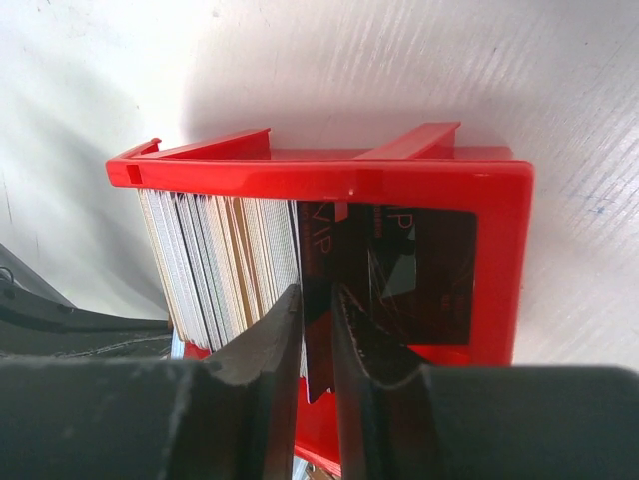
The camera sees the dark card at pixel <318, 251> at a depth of 13.4 cm.
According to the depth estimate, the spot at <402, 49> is 14.6 cm from the camera.
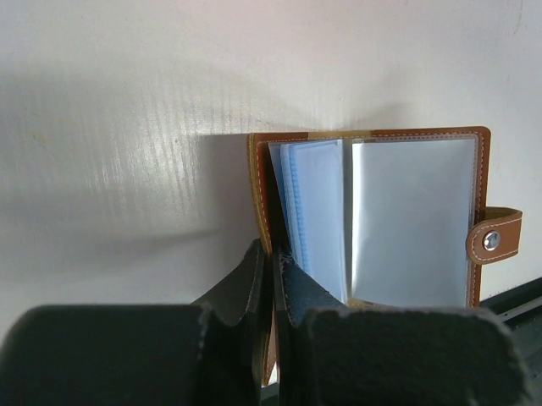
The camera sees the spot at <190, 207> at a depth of 15.7 cm.
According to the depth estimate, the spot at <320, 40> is 16.9 cm from the camera.
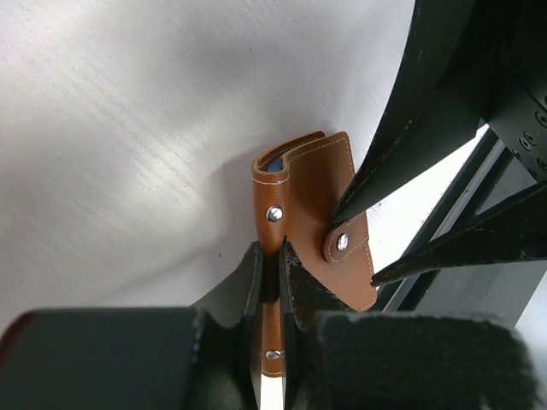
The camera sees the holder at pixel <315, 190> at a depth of 15.8 cm.
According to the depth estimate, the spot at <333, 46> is 16.2 cm from the camera.
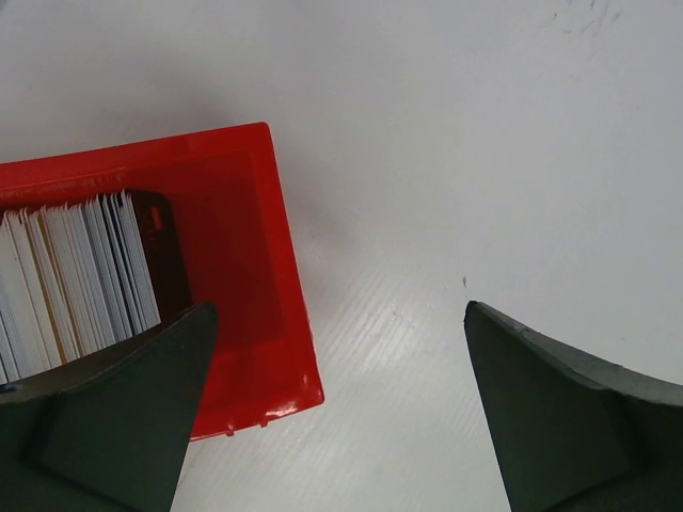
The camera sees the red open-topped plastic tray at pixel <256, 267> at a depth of 25.0 cm.
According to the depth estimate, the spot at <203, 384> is 13.5 cm from the camera.
